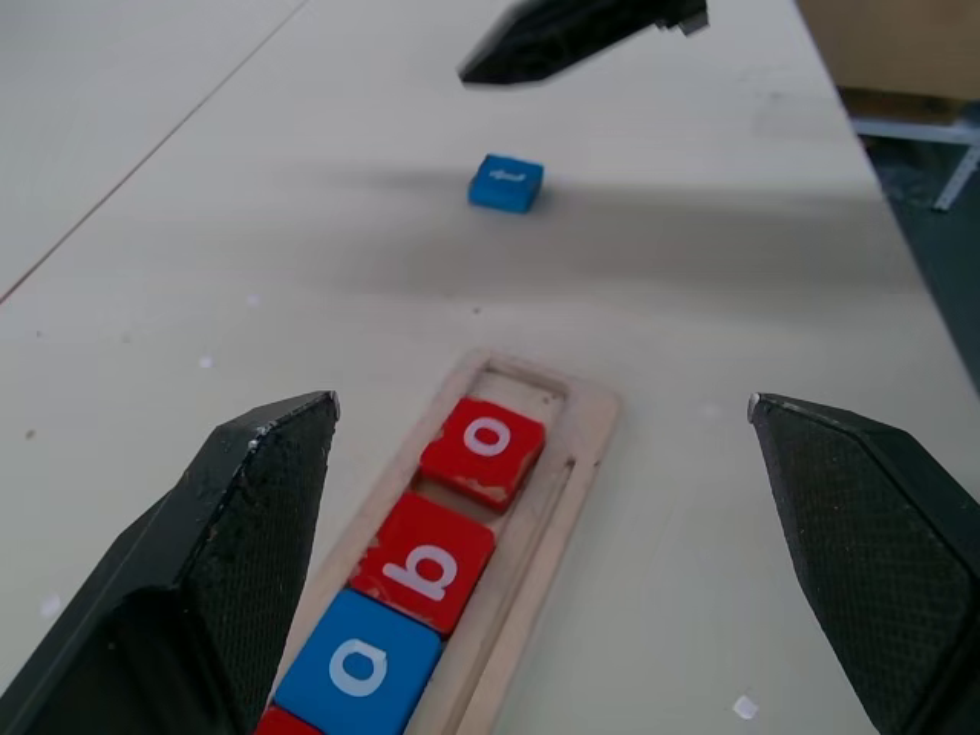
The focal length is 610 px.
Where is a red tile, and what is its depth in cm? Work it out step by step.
Location: (423, 562)
Opposite edges: (398, 610), (448, 510)
Span in the image = √((448 − 398)² + (610 − 510)²) = 112 px
Actual span ≈ 3.1 cm
Depth = focal length × actual span ÷ span in the image = 610 × 3.1 ÷ 112 = 16.9 cm
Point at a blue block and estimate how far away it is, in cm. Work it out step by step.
Location: (359, 674)
Opposite edges: (307, 644), (415, 701)
Span in the image = √((415 − 307)² + (701 − 644)²) = 122 px
Actual span ≈ 3.0 cm
Depth = focal length × actual span ÷ span in the image = 610 × 3.0 ÷ 122 = 15.0 cm
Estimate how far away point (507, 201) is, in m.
0.28
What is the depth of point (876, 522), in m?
0.07
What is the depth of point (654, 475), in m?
0.19
